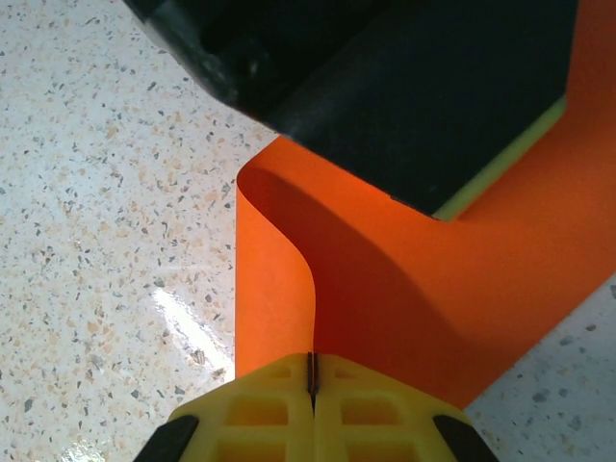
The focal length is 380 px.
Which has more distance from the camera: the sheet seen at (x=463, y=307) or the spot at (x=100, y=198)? The spot at (x=100, y=198)
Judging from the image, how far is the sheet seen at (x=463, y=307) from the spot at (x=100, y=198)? ~137 mm
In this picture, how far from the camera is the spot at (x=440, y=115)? ~62 mm
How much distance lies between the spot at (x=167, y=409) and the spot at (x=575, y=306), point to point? ~130 mm
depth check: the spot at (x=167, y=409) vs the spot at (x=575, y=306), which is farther The spot at (x=167, y=409)
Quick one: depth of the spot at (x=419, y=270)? ~113 mm
